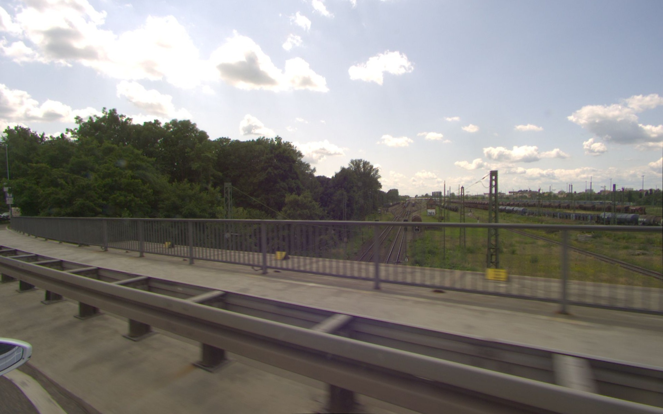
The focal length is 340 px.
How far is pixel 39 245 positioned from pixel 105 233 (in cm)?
451

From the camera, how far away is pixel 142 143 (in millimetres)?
57237

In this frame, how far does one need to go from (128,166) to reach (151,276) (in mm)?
46357

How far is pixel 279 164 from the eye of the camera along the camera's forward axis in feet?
229

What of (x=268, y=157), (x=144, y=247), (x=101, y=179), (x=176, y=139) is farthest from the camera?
(x=268, y=157)

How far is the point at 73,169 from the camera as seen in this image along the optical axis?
3651 centimetres

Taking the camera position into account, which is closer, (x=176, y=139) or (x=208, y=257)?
(x=208, y=257)

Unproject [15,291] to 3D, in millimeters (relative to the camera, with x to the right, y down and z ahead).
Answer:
(-5470, 1295, 5857)

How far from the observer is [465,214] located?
60291 mm

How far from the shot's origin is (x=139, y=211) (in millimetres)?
38583

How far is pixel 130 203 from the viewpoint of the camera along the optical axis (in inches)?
1413

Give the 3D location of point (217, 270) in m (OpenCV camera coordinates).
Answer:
(-2.33, 1.13, 6.87)

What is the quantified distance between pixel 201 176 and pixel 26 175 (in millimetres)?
26798

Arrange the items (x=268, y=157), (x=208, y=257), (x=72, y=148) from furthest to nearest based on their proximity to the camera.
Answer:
(x=268, y=157) > (x=72, y=148) > (x=208, y=257)

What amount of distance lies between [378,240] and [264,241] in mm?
2368

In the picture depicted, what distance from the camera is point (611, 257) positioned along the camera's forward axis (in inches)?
2168

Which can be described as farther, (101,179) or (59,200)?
(101,179)

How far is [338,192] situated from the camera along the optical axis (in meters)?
75.0

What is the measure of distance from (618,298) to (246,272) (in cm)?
3873

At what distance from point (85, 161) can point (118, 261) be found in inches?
1461

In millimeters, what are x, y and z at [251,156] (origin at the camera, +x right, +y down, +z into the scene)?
(-16639, -11195, 69881)

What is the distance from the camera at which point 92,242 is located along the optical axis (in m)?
11.3

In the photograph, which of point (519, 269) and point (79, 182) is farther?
point (519, 269)
